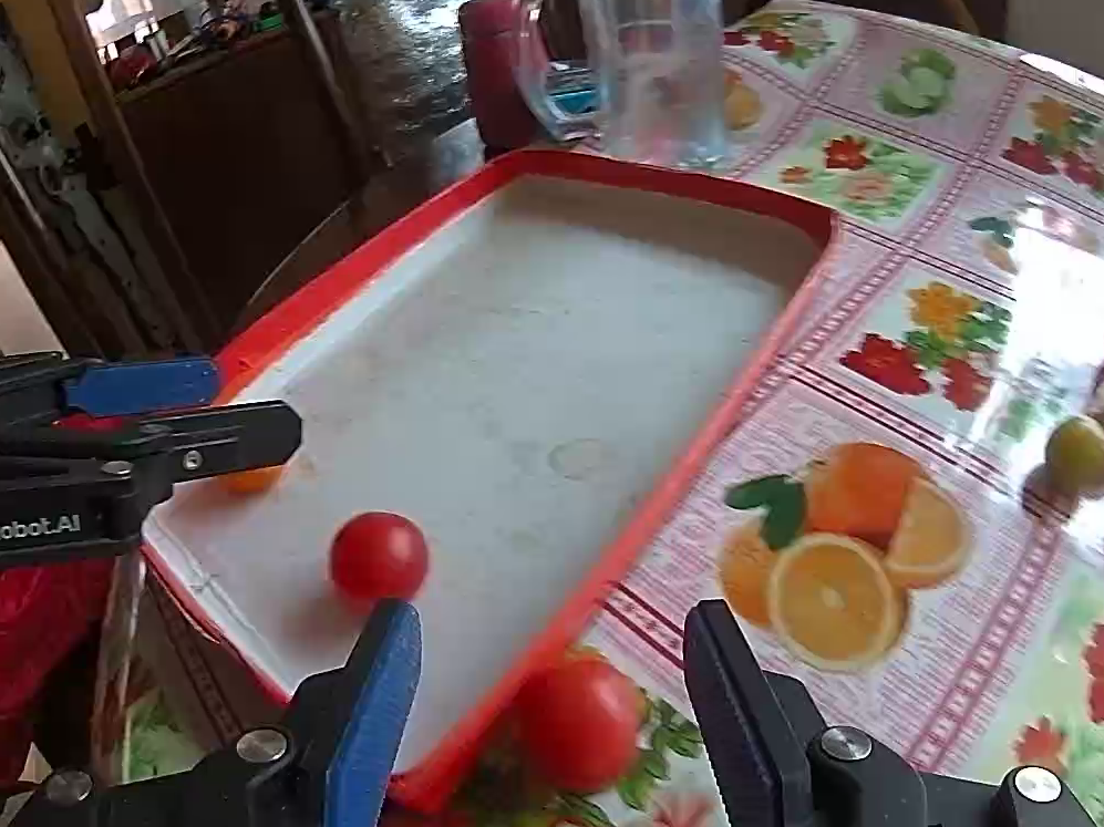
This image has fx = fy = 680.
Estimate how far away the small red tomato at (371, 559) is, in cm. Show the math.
True size ≈ 3.1 cm
Opposite edges: (330, 559), (430, 559)
Apparent size = 430 - 330 = 100 px
Distance = focal length · true size / apparent size = 680 · 3.1 / 100 = 21.1 cm
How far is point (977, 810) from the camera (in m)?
0.060
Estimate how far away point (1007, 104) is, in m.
0.353
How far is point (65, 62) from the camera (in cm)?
79.1
